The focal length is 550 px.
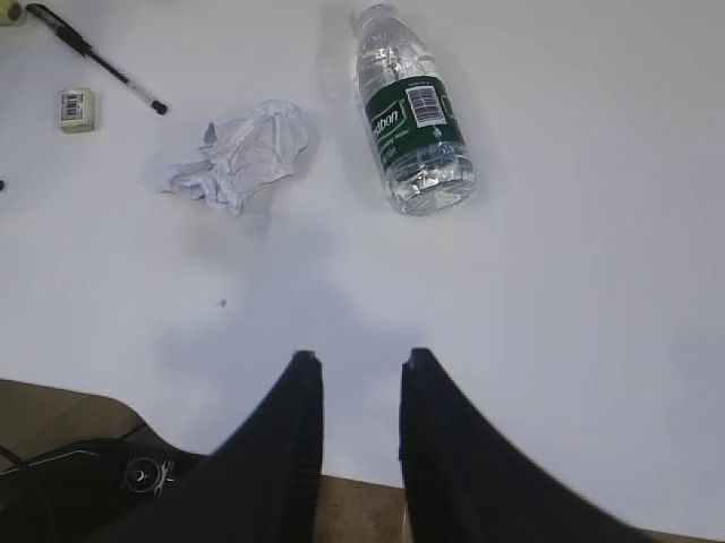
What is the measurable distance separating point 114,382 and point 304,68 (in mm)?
277

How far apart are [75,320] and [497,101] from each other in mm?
357

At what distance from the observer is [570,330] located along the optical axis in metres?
0.40

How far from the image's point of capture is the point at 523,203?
1.398 feet

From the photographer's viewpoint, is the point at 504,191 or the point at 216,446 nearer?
the point at 216,446

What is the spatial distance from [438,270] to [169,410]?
207mm

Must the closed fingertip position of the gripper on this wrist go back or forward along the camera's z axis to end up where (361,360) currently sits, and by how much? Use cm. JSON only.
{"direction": "forward", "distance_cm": 26.2}

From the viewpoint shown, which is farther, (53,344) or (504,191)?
(504,191)

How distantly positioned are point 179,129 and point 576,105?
317mm

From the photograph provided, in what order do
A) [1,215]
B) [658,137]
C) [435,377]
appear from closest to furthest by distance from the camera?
[435,377]
[1,215]
[658,137]

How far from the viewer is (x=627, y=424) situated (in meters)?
0.38

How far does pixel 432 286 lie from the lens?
40.2 cm

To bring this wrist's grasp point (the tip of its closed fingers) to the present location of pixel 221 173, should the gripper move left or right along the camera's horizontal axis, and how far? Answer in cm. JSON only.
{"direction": "left", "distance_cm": 9.5}

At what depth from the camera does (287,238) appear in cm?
40.8

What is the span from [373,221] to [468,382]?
5.30 inches

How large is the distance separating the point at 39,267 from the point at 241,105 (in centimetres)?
18.9

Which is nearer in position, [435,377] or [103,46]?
[435,377]

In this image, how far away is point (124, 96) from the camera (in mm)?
439

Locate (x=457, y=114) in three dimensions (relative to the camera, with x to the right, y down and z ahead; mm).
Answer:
(74, -110, 449)

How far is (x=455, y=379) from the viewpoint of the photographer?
38.2 cm

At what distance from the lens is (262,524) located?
6.2 centimetres

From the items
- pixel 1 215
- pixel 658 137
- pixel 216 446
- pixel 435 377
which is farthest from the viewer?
pixel 658 137

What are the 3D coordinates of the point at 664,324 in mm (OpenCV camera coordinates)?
(214, 53, 400)

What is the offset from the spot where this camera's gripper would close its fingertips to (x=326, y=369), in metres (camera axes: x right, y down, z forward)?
(-0.025, 0.056, 0.259)

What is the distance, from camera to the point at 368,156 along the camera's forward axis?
17.05 inches

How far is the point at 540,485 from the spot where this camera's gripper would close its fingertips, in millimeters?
56

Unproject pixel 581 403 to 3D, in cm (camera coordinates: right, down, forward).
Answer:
(14.7, 10.4, 38.0)
